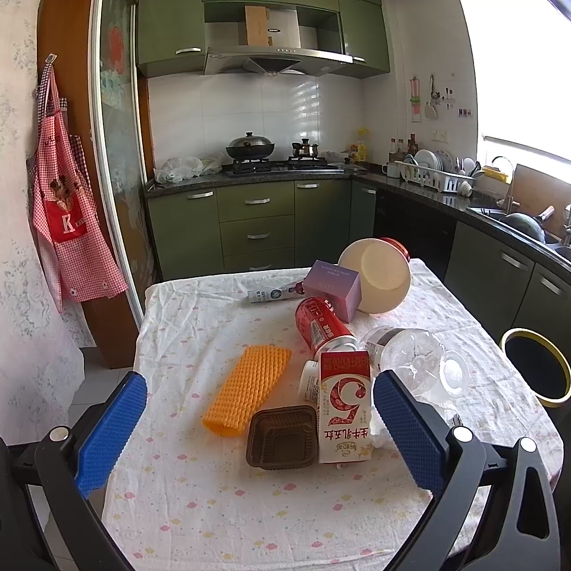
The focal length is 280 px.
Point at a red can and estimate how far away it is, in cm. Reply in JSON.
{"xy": [320, 328], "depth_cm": 34.5}
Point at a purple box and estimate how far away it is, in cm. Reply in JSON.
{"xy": [335, 283], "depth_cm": 41.4}
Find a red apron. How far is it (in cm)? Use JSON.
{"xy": [86, 273], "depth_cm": 93.3}
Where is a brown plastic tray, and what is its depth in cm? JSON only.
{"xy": [282, 434], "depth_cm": 28.4}
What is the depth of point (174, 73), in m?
1.44
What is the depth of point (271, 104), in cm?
171.5
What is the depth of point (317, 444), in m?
0.24
